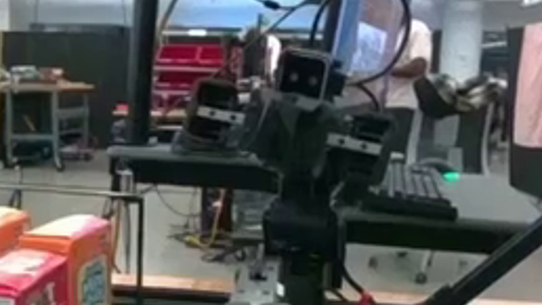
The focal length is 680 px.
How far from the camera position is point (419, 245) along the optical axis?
118.3 centimetres

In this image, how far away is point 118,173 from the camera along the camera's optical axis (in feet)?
4.205

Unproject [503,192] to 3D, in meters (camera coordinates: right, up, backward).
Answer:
(0.472, -0.085, -1.453)

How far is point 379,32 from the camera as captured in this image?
4.299 feet

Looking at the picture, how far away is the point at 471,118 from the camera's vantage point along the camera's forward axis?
12.741 feet

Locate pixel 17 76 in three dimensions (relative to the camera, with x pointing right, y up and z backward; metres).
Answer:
(-2.089, 0.624, -5.481)

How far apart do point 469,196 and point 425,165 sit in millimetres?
250

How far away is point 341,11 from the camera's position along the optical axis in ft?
3.509

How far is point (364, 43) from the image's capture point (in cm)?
122.8

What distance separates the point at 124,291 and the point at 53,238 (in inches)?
15.35

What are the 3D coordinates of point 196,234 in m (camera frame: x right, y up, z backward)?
(-0.490, -0.533, -4.363)

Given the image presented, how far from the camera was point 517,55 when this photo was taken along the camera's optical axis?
605.9cm

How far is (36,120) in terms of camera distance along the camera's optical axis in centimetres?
560.2

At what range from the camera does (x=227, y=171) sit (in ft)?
3.976
